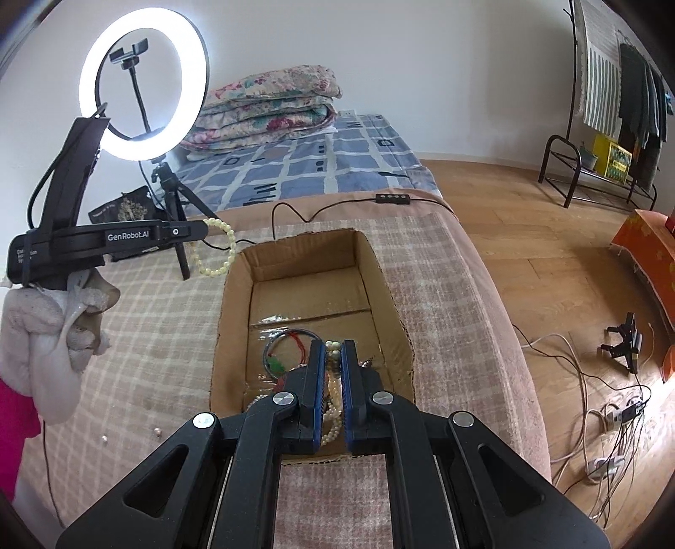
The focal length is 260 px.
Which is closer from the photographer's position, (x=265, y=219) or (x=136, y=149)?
(x=136, y=149)

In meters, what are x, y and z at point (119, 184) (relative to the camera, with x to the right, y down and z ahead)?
(-0.759, -0.341, 0.646)

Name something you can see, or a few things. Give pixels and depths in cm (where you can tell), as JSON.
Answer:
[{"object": "box", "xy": [307, 249], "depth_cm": 34.5}, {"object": "white pearl necklace", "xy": [335, 417]}]

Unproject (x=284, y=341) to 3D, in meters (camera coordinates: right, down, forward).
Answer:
(-0.054, 0.071, 0.292)

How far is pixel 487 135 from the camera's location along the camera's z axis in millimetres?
1277

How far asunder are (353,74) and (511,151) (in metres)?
1.169

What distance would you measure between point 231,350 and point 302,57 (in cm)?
151.1

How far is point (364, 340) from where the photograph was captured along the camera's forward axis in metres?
0.284

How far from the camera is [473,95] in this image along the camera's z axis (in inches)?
43.28

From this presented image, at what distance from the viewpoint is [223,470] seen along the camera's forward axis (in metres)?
0.053

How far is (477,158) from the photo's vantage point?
4.628 ft

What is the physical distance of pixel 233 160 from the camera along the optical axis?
872 millimetres

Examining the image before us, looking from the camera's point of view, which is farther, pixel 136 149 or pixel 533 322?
pixel 533 322

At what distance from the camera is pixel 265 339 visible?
29.6 cm

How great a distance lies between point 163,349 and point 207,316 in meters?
0.084

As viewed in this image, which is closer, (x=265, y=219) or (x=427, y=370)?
(x=427, y=370)

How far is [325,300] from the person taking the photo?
0.328m

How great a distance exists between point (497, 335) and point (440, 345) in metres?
0.082
